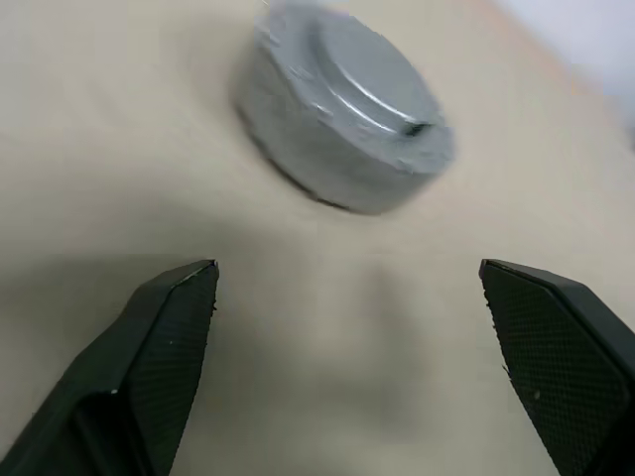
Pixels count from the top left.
Find the distance between pixel [217, 152] and the camera. Use inches. Leave out the unit.
=> 4.9
How far does the camera sit from pixel [189, 376] (inches)? Leave out the unit.
=> 3.0
between pixel [285, 229] and pixel [585, 363] which is further from camera
=> pixel [285, 229]
From where the camera is, is pixel [387, 214] the more distant one compared to pixel [235, 148]? Yes or no?
=> yes
does the camera sit more than 3 inches from pixel [392, 165]
Yes or no?
=> yes
